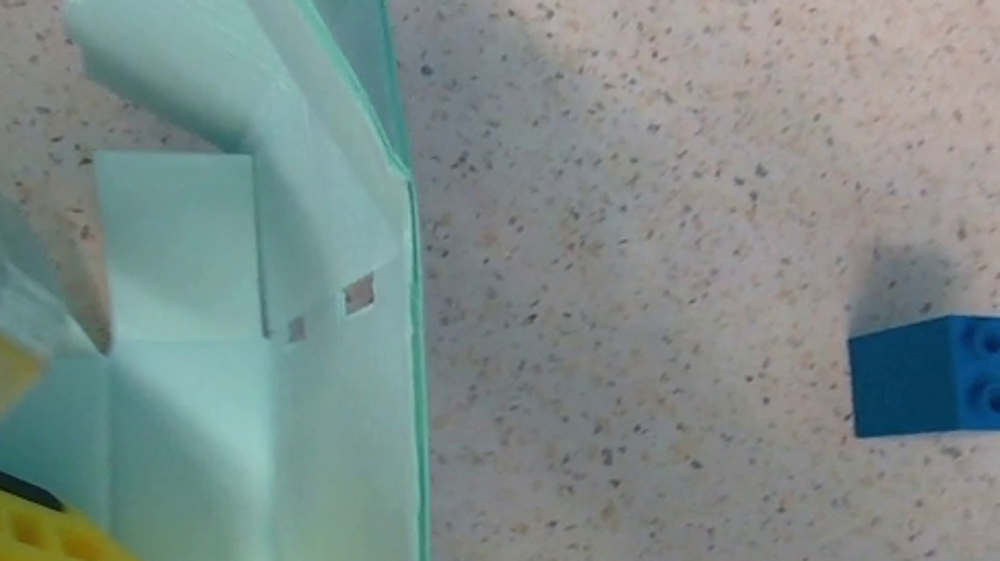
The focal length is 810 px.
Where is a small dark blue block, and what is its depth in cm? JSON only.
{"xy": [953, 372], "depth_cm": 21.5}
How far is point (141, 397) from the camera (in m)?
0.197
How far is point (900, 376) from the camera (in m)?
0.232
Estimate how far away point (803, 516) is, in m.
0.242
